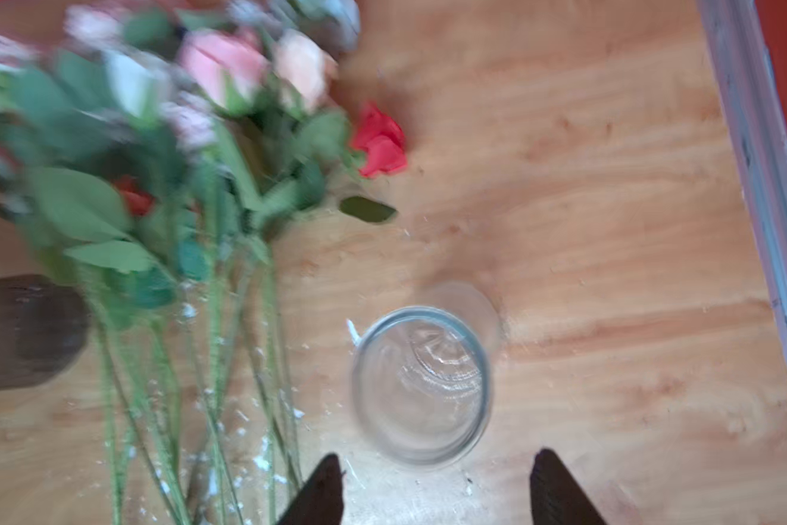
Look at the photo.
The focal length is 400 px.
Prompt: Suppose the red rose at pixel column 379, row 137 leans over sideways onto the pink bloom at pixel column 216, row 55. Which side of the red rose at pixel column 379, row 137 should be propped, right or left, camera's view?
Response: left

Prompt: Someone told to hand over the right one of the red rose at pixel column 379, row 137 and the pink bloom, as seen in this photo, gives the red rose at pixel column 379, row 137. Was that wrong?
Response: no

